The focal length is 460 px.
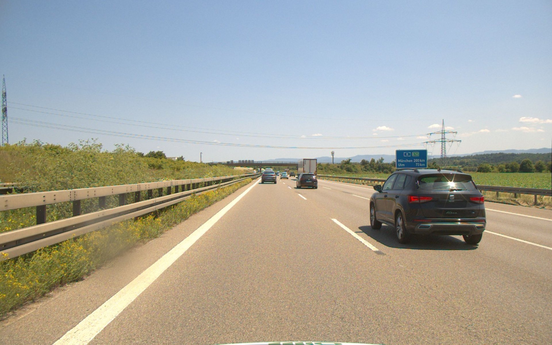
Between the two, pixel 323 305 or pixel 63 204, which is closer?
pixel 323 305

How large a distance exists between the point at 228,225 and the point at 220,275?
245 inches

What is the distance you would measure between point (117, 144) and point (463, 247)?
379 inches

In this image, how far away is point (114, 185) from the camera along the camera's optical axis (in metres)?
10.6

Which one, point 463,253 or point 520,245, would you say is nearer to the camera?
point 463,253

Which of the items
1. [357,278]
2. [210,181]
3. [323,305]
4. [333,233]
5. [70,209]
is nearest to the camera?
[323,305]

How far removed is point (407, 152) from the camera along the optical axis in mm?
52292

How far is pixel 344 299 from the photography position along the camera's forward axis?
555cm

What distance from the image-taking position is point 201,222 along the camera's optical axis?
45.5 ft

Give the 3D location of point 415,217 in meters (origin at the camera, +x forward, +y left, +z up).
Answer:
(9.15, -2.67, -0.90)

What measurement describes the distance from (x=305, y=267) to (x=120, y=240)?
332 centimetres

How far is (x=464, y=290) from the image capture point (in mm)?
6031

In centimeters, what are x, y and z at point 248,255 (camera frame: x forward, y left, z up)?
(836, 58, -147)

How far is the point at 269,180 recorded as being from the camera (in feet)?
194

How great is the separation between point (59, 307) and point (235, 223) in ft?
27.8

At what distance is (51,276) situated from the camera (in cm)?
582

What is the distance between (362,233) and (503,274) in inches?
187

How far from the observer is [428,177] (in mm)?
9136

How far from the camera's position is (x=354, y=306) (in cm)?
529

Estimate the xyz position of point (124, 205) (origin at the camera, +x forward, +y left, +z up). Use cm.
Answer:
(1076, 362, -79)

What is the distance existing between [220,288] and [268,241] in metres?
4.11

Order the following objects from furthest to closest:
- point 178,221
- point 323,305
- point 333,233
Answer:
1. point 178,221
2. point 333,233
3. point 323,305

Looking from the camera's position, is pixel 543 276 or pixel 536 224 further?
pixel 536 224
